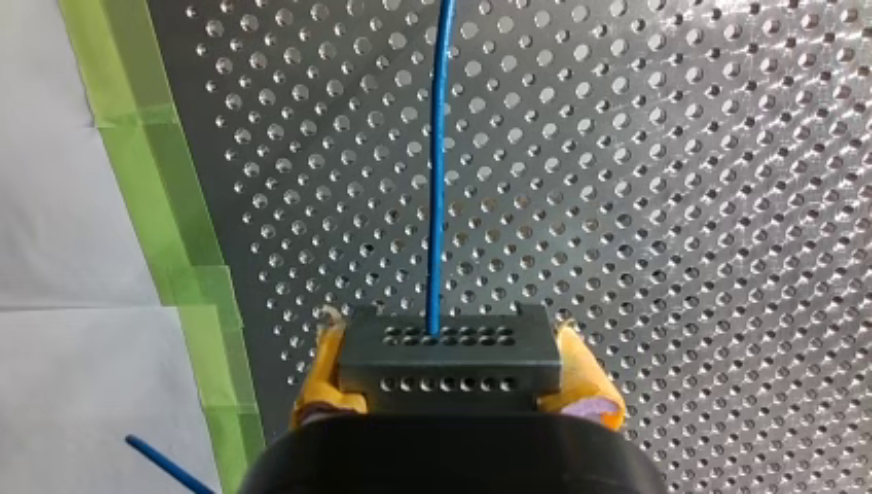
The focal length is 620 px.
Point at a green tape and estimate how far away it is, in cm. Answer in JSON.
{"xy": [110, 29], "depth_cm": 34.9}
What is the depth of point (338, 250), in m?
0.398
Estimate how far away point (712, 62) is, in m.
0.341
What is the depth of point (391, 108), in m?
0.358
